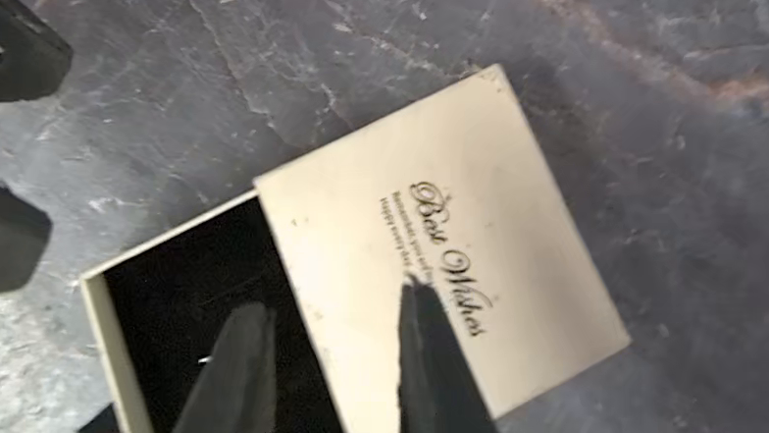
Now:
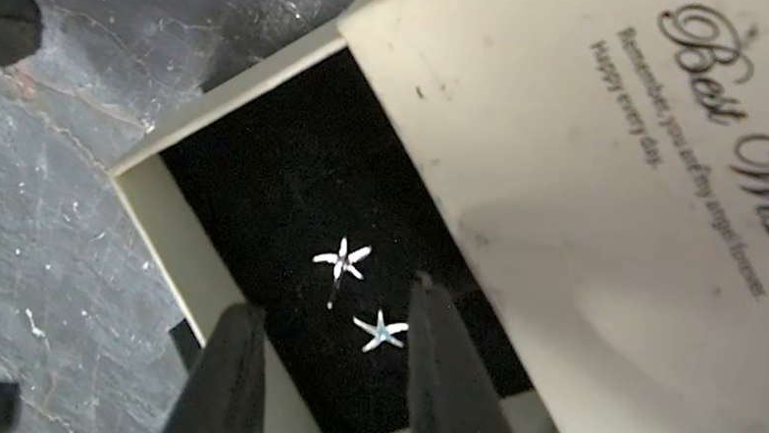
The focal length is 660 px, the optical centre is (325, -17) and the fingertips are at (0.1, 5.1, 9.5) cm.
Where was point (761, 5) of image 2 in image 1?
[451, 184]
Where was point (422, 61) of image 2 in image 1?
[297, 204]
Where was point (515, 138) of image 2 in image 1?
[340, 250]
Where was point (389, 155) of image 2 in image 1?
[263, 280]
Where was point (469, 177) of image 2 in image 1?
[315, 274]
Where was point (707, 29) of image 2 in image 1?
[430, 194]
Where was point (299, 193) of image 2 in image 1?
[199, 309]
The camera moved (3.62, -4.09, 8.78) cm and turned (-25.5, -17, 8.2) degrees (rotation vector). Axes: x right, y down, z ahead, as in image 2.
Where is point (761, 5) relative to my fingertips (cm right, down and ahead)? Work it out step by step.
Same point in image 1: (451, 184)
Lens distortion: small, but non-square pixels can throw off triangulation
Estimated depth: about 8.4 cm
Right of the camera = (x - centre x) * depth / focal length = (761 - 325) * 8.4 / 660 = 5.5 cm
Down from the camera = (y - centre y) * depth / focal length = (5 - (-17)) * 8.4 / 660 = 0.3 cm
Offset = (right, down, depth) - fingertips = (5.5, 0.3, 8.4) - (0.1, 5.1, 9.5) = (5.4, -4.8, -1.1) cm
Between the fingers? no
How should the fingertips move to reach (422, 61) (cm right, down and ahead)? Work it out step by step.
Same point in image 1: (297, 204)
Lens distortion: small, but non-square pixels can throw off triangulation
Estimated depth: about 9.8 cm
Right of the camera = (x - centre x) * depth / focal length = (422 - 325) * 9.8 / 660 = 1.4 cm
Down from the camera = (y - centre y) * depth / focal length = (61 - (-17)) * 9.8 / 660 = 1.2 cm
Offset = (right, down, depth) - fingertips = (1.4, 1.2, 9.8) - (0.1, 5.1, 9.5) = (1.3, -3.9, 0.3) cm
Between the fingers? no
